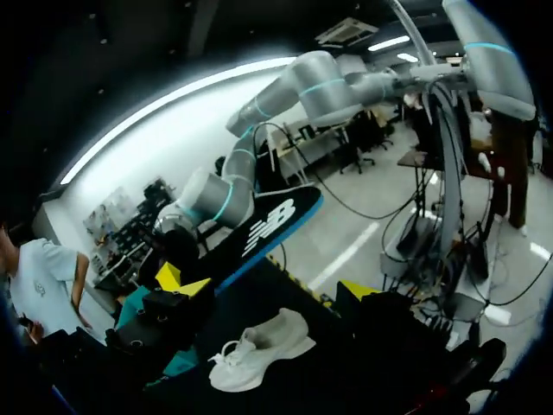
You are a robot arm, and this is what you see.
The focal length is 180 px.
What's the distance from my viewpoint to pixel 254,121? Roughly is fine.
2 ft

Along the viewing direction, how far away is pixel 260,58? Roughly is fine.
8 ft

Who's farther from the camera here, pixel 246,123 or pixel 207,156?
pixel 207,156

